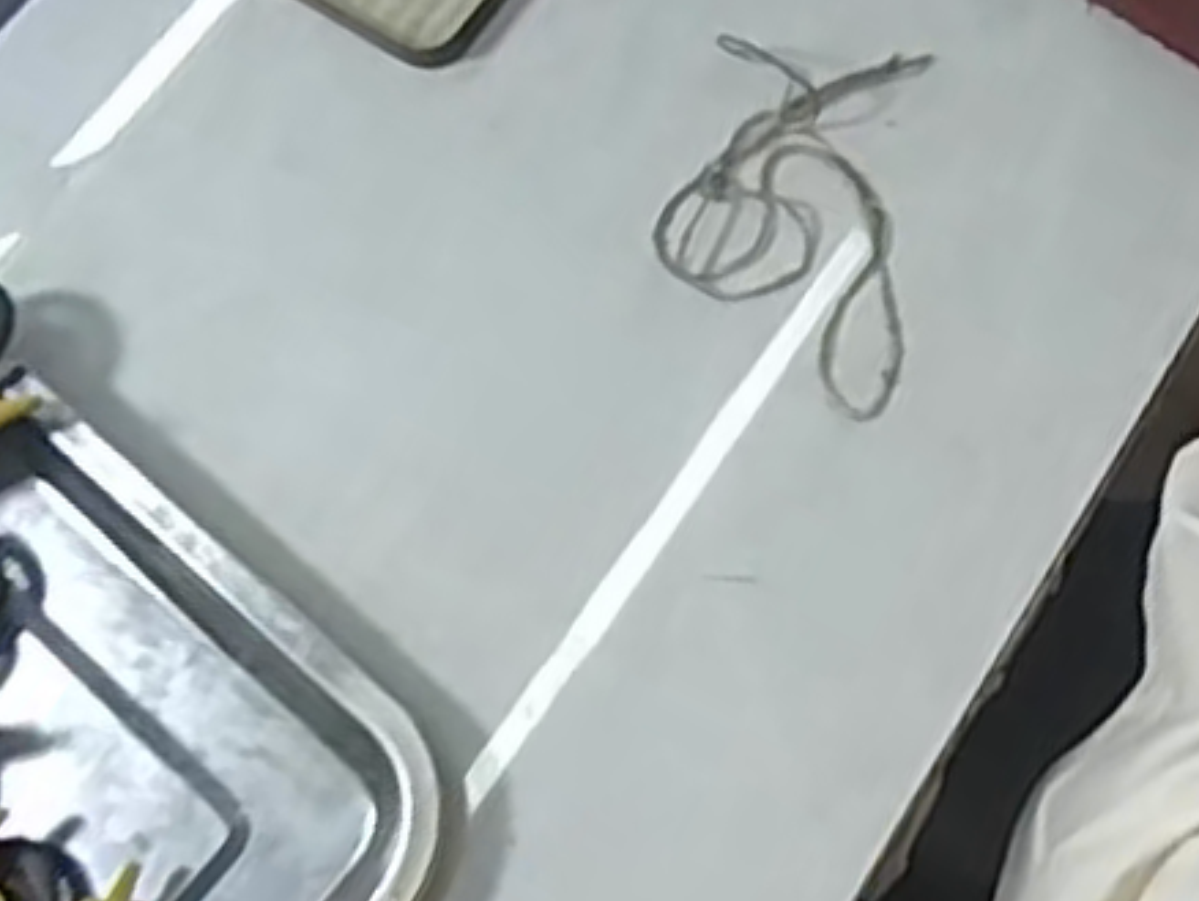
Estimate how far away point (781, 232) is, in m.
0.524
